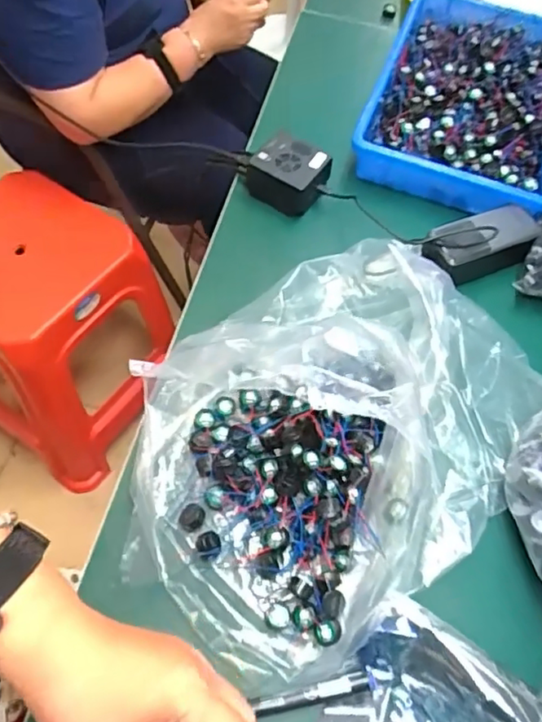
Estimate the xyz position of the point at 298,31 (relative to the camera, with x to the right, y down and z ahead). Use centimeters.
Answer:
(4.8, -56.5, 103.1)

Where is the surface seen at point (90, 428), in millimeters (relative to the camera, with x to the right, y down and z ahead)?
(-346, 129, 1169)

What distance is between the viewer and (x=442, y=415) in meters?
0.58

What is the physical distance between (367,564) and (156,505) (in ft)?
0.62

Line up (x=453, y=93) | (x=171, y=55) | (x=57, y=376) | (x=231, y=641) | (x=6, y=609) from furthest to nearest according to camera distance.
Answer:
(x=57, y=376) → (x=171, y=55) → (x=453, y=93) → (x=231, y=641) → (x=6, y=609)

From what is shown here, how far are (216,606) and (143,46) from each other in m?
0.85

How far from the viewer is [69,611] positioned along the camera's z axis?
1.014 ft

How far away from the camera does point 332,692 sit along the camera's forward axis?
464 millimetres

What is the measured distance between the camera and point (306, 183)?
69.0 cm

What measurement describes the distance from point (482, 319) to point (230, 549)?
0.34 m

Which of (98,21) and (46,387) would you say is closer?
(98,21)

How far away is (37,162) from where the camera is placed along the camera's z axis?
111.5 centimetres

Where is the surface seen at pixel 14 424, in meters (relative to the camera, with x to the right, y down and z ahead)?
(-0.500, 0.125, 1.195)

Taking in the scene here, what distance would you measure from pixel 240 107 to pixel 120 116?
1.273 ft

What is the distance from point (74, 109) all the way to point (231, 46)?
0.26 m

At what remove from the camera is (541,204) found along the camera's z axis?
683 millimetres

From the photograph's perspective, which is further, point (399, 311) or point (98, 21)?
point (98, 21)

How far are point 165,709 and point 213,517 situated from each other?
9.70 inches

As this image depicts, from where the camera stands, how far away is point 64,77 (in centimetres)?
88.7

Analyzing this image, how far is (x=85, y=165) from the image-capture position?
3.654 ft

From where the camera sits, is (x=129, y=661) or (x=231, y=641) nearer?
(x=129, y=661)

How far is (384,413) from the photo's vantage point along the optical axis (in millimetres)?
400

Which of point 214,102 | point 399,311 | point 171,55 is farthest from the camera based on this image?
point 214,102
